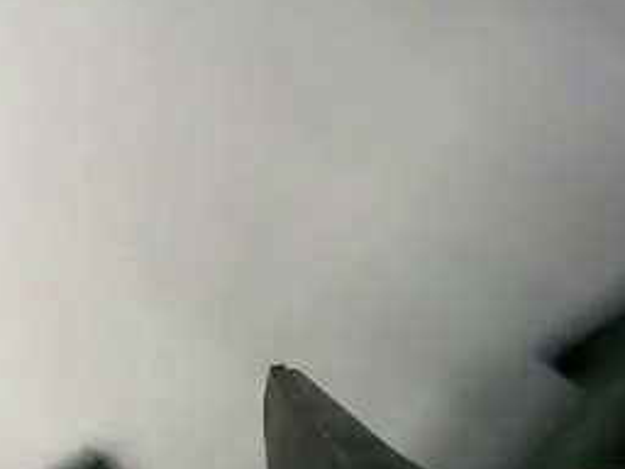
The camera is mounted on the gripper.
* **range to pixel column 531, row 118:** 37.7 centimetres.
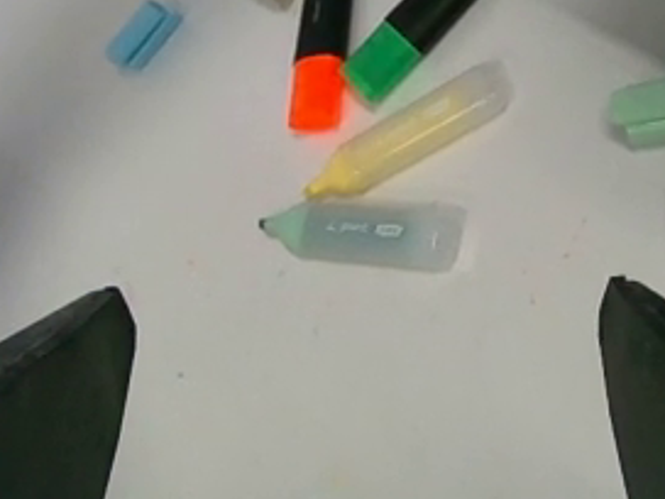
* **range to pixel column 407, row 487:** 38.1 centimetres.
